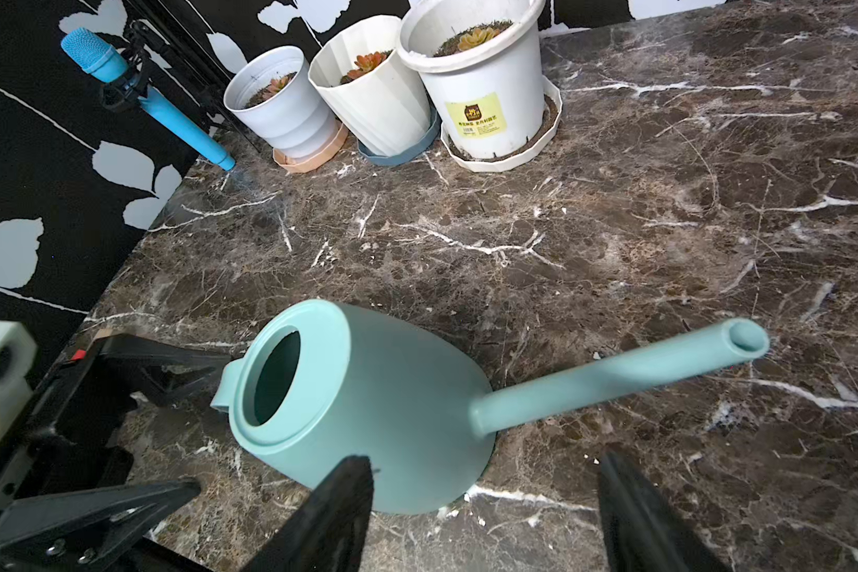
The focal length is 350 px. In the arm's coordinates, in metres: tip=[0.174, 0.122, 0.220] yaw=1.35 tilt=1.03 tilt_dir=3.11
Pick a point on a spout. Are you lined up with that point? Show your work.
Spout: pixel (725, 344)
Where the gripper would land if lowered vertically: (564, 485)
Gap right in the picture ≈ 0.095 m
Gap up in the picture ≈ 0.052 m
Picture right, in the arm's axes = (cos(yaw), sin(yaw)) = (cos(1.35), sin(1.35)) = (0.219, 0.976)
Picture up, in the arm's axes = (-sin(yaw), cos(yaw)) = (-0.976, 0.219)
Move = gap right × picture right + gap up × picture up = 0.095 × (0.219, 0.976) + 0.052 × (-0.976, 0.219) = (-0.030, 0.104) m
Goal = tip + move = (0.174, 0.122) + (-0.030, 0.104) = (0.144, 0.226) m
Distance to move = √((-0.030)² + 0.104²) = 0.108 m
Lined up (within 0.02 m)? 0.108 ≥ 0.02, so no
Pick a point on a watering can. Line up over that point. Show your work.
Watering can: pixel (343, 381)
Where the gripper would land if lowered vertically: (564, 485)
Gap right in the picture ≈ -0.086 m
Gap up in the picture ≈ 0.037 m
Picture right, in the arm's axes = (cos(yaw), sin(yaw)) = (cos(1.35), sin(1.35)) = (0.219, 0.976)
Picture up, in the arm's axes = (-sin(yaw), cos(yaw)) = (-0.976, 0.219)
Move = gap right × picture right + gap up × picture up = -0.086 × (0.219, 0.976) + 0.037 × (-0.976, 0.219) = (-0.055, -0.076) m
Goal = tip + move = (0.174, 0.122) + (-0.055, -0.076) = (0.119, 0.046) m
Distance to move = √((-0.055)² + (-0.076)²) = 0.094 m
Already lined up (within 0.02 m)? 0.094 ≥ 0.02, so no
